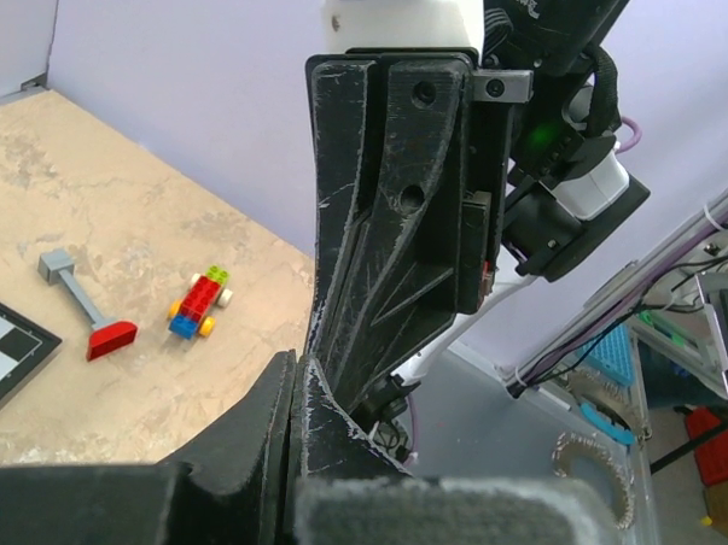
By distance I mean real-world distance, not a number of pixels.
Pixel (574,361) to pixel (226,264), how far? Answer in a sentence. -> The segment joining pixel (574,361) and pixel (226,264) has a length of 601 millimetres.
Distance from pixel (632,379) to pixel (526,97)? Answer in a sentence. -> The vector from pixel (526,97) to pixel (632,379) has a length of 1145 millimetres.
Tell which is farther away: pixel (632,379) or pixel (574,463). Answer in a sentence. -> Comparing pixel (574,463) and pixel (632,379), the more distant object is pixel (632,379).
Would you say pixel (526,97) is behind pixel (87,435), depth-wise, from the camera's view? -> No.
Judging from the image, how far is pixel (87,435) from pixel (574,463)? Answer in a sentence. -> The estimated distance from pixel (574,463) to pixel (87,435) is 758 millimetres.
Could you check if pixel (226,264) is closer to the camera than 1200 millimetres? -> Yes.
